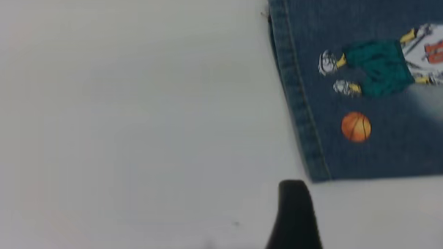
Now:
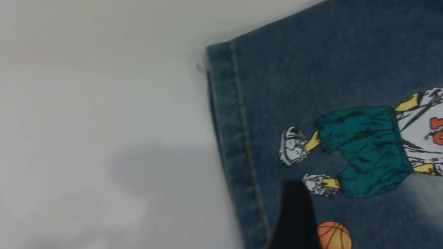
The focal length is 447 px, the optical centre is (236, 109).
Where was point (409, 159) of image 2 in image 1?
[411, 73]
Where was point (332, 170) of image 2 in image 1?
[355, 79]
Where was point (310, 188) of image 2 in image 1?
[340, 90]
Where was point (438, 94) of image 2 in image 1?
[429, 28]
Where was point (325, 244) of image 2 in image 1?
[351, 127]
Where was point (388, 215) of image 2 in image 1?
[397, 109]
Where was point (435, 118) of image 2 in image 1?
[427, 44]
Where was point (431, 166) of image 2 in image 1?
[428, 78]
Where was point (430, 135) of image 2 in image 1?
[425, 57]
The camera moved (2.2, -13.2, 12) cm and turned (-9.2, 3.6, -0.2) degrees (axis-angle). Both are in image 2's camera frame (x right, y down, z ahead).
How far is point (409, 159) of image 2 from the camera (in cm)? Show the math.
Same point in image 1: (411, 73)
Lens distortion: small
Without the rotation = (411, 73) rotated by (9.2, -3.6, 0.2) degrees = (384, 1)
Parallax in y = 1 − 159 = -158 px
Pixels from centre = 1 − 109 = -108 px
Depth = (focal length × move down − pixels from centre × move ahead) / parallax = (447 × (-13.2) − (-108) × 12) / (-158) = (-5900.4 − (-1296)) / (-158) = -4604.4 / (-158) = 29.1 cm
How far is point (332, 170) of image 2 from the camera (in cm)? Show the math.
Same point in image 1: (355, 79)
Lens distortion: small
Without the rotation = (355, 79) rotated by (9.2, -3.6, 0.2) degrees = (328, 7)
Parallax in y = 7 − 170 = -163 px
Pixels from centre = 7 − 109 = -102 px
Depth = (focal length × move down − pixels from centre × move ahead) / parallax = (447 × (-13.2) − (-102) × 12) / (-163) = (-5900.4 − (-1224)) / (-163) = -4676.4 / (-163) = 28.7 cm
